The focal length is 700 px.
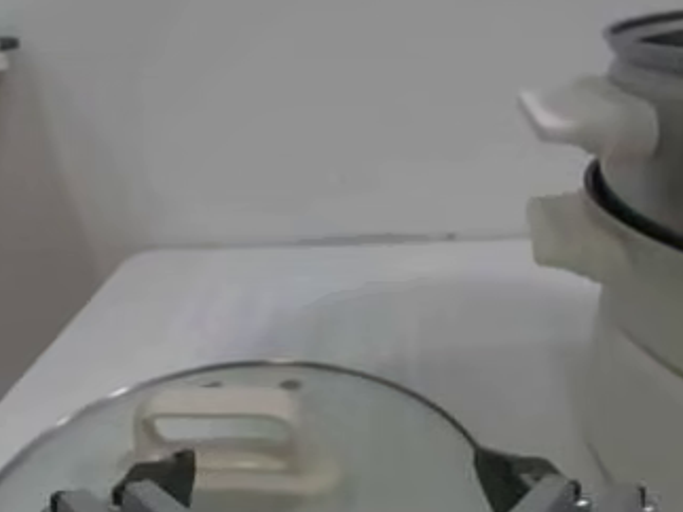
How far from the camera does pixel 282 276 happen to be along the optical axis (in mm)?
639

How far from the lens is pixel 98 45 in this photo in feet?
2.128

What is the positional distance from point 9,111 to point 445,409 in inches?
20.33

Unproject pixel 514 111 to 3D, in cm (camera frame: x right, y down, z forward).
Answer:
(15.7, -13.1, 65.5)

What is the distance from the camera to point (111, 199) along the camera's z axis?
701mm

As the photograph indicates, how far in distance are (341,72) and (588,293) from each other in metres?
0.291

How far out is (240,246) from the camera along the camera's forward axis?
0.712 metres

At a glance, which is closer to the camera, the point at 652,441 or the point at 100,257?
the point at 652,441

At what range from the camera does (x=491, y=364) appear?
482 mm

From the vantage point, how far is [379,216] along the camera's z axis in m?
0.696

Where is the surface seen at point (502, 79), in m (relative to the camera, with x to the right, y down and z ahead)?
(0.143, -0.158, 0.645)

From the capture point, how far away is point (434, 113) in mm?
659

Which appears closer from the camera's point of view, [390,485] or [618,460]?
[618,460]

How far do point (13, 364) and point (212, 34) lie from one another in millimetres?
438

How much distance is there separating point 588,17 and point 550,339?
295 mm

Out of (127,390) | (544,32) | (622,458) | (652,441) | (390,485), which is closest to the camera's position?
(652,441)

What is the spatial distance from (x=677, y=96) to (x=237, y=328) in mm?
366

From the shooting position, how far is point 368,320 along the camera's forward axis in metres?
0.551

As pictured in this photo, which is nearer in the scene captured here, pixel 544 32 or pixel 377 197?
pixel 544 32

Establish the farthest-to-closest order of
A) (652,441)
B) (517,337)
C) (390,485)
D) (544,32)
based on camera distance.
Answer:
(544,32), (517,337), (390,485), (652,441)

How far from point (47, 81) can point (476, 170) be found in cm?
42.1

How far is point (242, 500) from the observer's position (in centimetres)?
34.7

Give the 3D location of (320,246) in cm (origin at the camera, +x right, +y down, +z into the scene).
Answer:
(-2.3, -0.9, 70.3)
